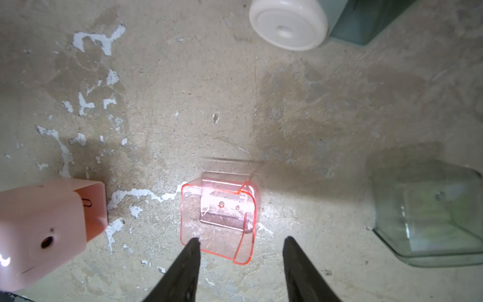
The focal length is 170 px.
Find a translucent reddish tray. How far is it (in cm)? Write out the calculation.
Location: (220, 197)
Edges: (213, 254), (222, 173)
Size in pixels = sqrt((222 - 213)^2 + (254 - 173)^2) = 81 px
True size: about 7.8 cm
Distance from the camera = focal length * true size / size in pixels = 170 * 7.8 / 81 = 16.4 cm
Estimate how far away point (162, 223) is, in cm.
17.7
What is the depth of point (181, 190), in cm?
16.7
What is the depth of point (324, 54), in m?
0.130
